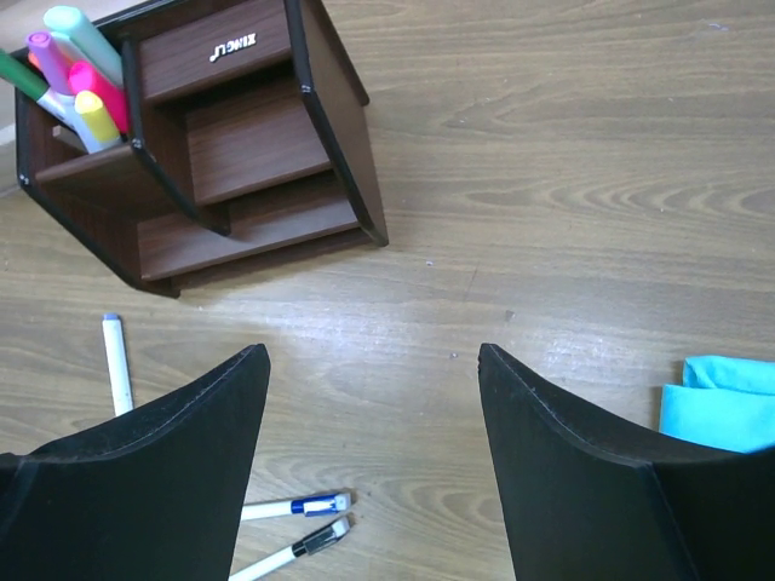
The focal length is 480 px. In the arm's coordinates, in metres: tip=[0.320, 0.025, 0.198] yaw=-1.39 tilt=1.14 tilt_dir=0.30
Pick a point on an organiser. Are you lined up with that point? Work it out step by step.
Organiser: at (244, 160)
Where the gripper would land, going straight down: (446, 387)
Offset right in the image ≈ -0.109 m
Offset up in the image ≈ 0.135 m
Image right, in the arm's axes = (cos(yaw), sin(yaw)) = (cos(-1.39), sin(-1.39)) = (0.180, -0.984)
Image up, in the arm's axes = (-sin(yaw), cos(yaw)) = (0.984, 0.180)
Move = offset right * image right + offset up * image up = -0.109 * (0.180, -0.984) + 0.135 * (0.984, 0.180) = (0.113, 0.132) m
Target = tip + move = (0.320, 0.025) + (0.113, 0.132) = (0.433, 0.157) m
Length of the move = sqrt(0.113^2 + 0.132^2) = 0.174 m
Lined up (within 0.02 m)? 0.174 >= 0.02, so no
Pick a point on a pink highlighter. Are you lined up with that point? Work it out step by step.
Pink highlighter: at (85, 78)
Where the gripper would land, going straight down: (446, 387)
Offset right in the image ≈ -0.163 m
Offset up in the image ≈ 0.153 m
Image right, in the arm's axes = (cos(yaw), sin(yaw)) = (cos(-1.39), sin(-1.39)) = (0.180, -0.984)
Image up, in the arm's axes = (-sin(yaw), cos(yaw)) = (0.984, 0.180)
Move = offset right * image right + offset up * image up = -0.163 * (0.180, -0.984) + 0.153 * (0.984, 0.180) = (0.121, 0.188) m
Target = tip + move = (0.320, 0.025) + (0.121, 0.188) = (0.441, 0.213) m
Length of the move = sqrt(0.121^2 + 0.188^2) = 0.224 m
Lined up (within 0.02 m)? 0.224 >= 0.02, so no
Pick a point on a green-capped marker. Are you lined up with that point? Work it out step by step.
Green-capped marker: at (30, 87)
Where the gripper would land, going straight down: (446, 387)
Offset right in the image ≈ -0.222 m
Offset up in the image ≈ 0.171 m
Image right, in the arm's axes = (cos(yaw), sin(yaw)) = (cos(-1.39), sin(-1.39)) = (0.180, -0.984)
Image up, in the arm's axes = (-sin(yaw), cos(yaw)) = (0.984, 0.180)
Move = offset right * image right + offset up * image up = -0.222 * (0.180, -0.984) + 0.171 * (0.984, 0.180) = (0.128, 0.249) m
Target = tip + move = (0.320, 0.025) + (0.128, 0.249) = (0.448, 0.274) m
Length of the move = sqrt(0.128^2 + 0.249^2) = 0.280 m
Lined up (within 0.02 m)? 0.280 >= 0.02, so no
